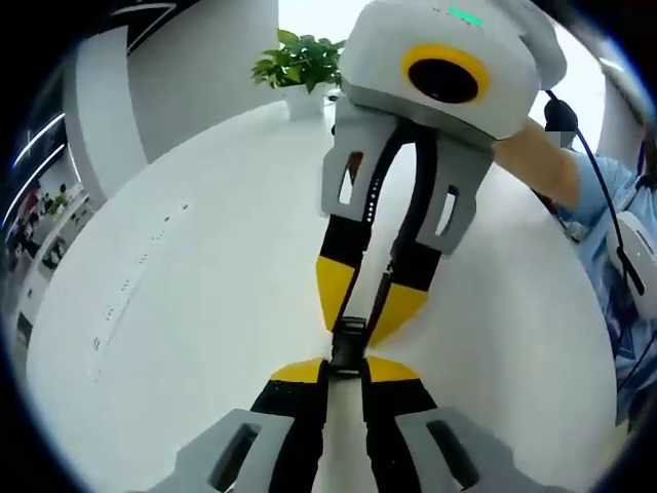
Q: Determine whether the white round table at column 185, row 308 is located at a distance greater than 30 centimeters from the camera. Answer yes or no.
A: no
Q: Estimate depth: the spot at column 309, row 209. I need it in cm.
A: 22.8 centimeters
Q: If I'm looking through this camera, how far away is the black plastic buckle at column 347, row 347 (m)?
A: 0.121 meters
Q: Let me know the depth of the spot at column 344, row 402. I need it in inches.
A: 4.1 inches
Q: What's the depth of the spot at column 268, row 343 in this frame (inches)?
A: 5.1 inches
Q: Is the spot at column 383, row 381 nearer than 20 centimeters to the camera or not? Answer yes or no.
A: yes
